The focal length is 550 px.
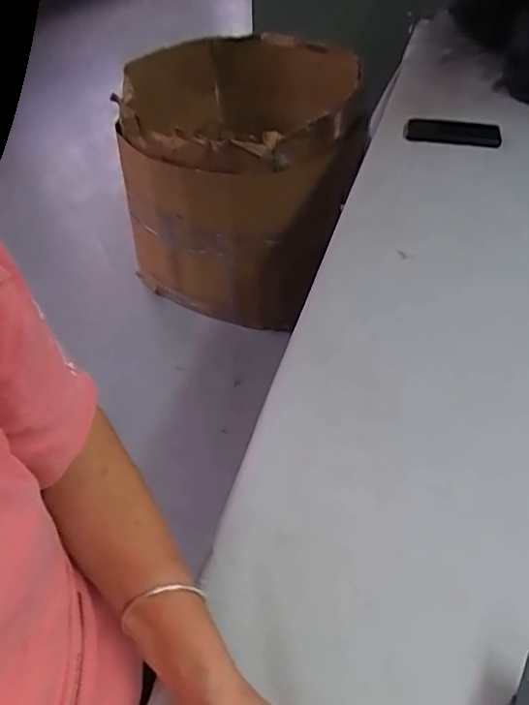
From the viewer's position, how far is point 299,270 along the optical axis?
154.6cm

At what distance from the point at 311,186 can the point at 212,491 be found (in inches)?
32.06

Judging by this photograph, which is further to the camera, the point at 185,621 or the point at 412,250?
the point at 412,250

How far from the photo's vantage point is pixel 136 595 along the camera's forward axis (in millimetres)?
357

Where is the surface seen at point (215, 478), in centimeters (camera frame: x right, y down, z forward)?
(-12.6, 32.7, 142.4)

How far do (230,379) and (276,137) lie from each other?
2.058ft

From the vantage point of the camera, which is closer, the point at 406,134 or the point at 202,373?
the point at 406,134

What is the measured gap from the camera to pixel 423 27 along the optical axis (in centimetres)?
148.2

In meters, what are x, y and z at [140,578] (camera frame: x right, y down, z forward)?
(-0.081, 0.148, 0.360)

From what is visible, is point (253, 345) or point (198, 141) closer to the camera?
point (198, 141)

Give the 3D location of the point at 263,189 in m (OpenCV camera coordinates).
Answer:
(-0.004, -0.434, 1.465)

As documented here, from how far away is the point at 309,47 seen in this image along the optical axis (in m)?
1.72

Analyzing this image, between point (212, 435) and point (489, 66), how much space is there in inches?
42.51

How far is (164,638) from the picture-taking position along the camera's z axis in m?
0.35

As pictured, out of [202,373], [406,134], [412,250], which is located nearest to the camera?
[412,250]

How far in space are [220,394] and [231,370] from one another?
0.07m

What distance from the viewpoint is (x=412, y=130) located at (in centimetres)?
102.4

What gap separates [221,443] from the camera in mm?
1451

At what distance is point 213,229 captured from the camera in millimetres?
1581

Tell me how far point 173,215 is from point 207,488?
0.77 m

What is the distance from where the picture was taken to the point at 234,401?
1.48 metres

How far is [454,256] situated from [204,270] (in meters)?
1.05

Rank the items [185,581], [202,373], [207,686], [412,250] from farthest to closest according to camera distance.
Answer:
1. [202,373]
2. [412,250]
3. [185,581]
4. [207,686]
